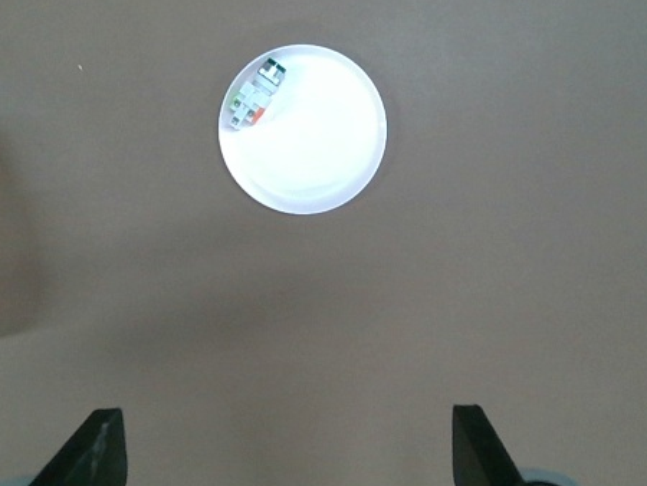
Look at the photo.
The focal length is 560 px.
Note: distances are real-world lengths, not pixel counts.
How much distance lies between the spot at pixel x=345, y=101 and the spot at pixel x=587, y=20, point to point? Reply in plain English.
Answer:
~277 mm
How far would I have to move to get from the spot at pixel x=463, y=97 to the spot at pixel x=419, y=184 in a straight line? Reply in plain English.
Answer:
That's roughly 109 mm.
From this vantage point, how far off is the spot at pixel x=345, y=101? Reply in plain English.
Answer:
I'd estimate 608 mm.
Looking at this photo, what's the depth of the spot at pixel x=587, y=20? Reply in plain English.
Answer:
The depth is 590 mm.
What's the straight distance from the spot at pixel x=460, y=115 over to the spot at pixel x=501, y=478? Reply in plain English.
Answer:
Somewhere around 545 mm.
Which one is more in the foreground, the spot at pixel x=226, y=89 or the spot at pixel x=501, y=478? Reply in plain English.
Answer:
The spot at pixel x=501, y=478 is nearer the lens.
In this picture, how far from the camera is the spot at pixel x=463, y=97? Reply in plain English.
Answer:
About 609 mm from the camera.
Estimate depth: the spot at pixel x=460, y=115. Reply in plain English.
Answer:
Somewhere near 613 mm.
